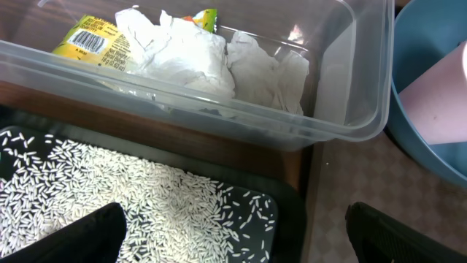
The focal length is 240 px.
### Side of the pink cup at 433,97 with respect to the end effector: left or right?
right

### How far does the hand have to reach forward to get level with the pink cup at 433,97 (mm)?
99

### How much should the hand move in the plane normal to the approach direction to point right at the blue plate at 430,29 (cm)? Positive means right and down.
+21.2, -6.0

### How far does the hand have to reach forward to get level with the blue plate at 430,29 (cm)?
20.6

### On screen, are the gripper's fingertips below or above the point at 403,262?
above

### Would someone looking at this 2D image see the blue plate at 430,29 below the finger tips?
no

